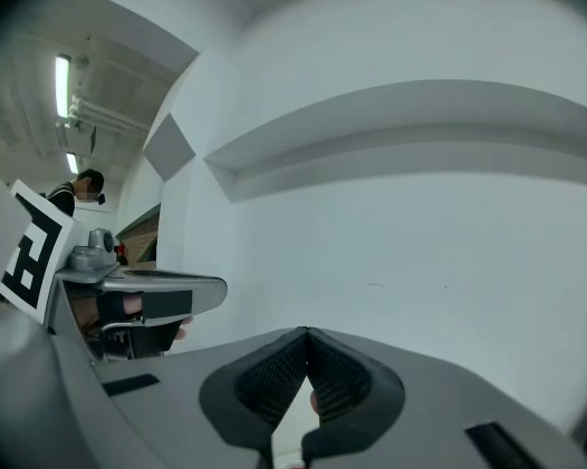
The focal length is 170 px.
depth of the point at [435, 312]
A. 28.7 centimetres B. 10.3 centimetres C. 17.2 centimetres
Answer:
A
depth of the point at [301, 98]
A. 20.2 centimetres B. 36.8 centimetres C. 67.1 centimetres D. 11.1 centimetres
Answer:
B
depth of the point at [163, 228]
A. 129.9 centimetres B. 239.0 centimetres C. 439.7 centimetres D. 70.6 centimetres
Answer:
D
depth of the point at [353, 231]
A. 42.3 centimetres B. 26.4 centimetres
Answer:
A
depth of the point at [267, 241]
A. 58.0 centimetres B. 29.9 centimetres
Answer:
A
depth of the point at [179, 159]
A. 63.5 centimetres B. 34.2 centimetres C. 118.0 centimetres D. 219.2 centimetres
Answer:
A
